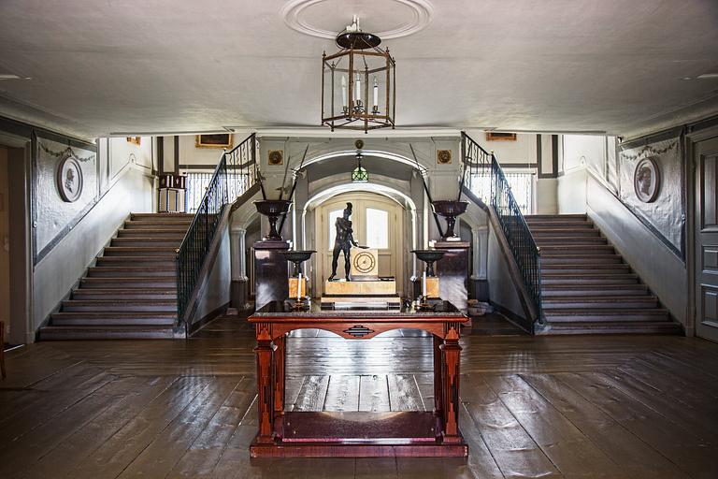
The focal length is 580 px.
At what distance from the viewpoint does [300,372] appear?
595 cm

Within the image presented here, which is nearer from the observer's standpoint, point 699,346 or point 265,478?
point 265,478

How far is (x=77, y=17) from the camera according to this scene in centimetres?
424

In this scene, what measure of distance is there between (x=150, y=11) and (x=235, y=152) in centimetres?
932

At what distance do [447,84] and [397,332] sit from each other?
3.60 meters

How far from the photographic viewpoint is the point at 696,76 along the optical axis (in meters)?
5.98

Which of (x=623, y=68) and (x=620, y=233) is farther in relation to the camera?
(x=620, y=233)

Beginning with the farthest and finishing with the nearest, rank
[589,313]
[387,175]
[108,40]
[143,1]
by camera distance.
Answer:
[387,175] > [589,313] > [108,40] > [143,1]

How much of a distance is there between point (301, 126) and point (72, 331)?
440cm

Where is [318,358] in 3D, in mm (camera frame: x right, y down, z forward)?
(-462, 1356, 6625)

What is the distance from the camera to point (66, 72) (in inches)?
224

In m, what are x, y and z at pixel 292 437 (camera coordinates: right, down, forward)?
(-0.42, 1.25, 3.69)

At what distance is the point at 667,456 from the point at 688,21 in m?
3.12

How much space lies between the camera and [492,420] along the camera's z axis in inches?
170

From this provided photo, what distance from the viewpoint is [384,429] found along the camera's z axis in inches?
151

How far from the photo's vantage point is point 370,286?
13.6 ft

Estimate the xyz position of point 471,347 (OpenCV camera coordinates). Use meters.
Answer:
(1.40, 1.35, 7.27)

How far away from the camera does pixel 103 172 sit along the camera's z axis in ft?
32.2

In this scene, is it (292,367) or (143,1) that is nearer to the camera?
(143,1)

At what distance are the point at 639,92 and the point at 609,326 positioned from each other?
333cm

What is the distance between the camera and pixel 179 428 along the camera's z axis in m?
4.15

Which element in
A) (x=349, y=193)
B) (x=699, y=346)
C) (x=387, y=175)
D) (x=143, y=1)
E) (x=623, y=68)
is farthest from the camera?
(x=349, y=193)

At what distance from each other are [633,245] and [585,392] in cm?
516
